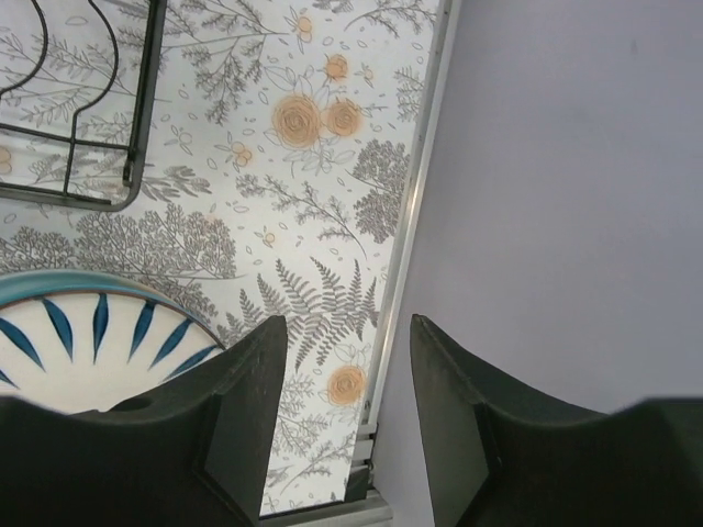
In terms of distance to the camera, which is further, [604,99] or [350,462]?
[350,462]

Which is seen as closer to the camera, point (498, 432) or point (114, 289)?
point (498, 432)

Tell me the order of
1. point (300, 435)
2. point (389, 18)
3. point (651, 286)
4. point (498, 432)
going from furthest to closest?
1. point (300, 435)
2. point (389, 18)
3. point (651, 286)
4. point (498, 432)

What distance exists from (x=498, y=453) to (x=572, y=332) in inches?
10.66

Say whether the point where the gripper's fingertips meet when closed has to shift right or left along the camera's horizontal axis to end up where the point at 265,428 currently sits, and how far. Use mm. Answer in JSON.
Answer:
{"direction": "left", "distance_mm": 21}

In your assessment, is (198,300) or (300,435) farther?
(300,435)

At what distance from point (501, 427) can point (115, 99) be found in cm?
30.7

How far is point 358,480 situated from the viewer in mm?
451

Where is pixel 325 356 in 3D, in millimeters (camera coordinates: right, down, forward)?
(-24, 79, 390)

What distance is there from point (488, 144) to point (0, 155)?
35.4 centimetres

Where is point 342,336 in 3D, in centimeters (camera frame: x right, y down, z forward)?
(-0.9, 6.2, 39.4)

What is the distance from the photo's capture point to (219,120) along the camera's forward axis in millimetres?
308

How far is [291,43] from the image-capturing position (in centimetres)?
32.3

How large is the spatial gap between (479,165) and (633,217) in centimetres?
14.5

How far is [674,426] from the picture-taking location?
0.107ft

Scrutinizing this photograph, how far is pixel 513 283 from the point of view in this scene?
1.124 ft

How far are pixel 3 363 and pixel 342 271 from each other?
0.792 ft

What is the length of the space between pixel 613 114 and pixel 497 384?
28.0 cm

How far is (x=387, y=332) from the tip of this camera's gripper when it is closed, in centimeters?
28.7

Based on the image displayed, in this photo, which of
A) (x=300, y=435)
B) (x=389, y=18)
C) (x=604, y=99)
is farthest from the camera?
(x=300, y=435)

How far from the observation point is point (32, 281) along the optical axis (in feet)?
0.828

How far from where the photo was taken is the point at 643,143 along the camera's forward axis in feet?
0.884

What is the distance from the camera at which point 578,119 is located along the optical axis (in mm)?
309

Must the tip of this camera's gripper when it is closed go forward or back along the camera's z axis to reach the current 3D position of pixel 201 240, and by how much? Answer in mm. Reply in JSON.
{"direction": "forward", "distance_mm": 169}

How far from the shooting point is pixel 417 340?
5.18 inches

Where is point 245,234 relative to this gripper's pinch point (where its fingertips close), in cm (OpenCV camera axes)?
(-8.1, -4.5, 18.5)

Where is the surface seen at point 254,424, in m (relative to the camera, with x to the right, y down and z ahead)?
(-0.023, 0.036, 0.099)
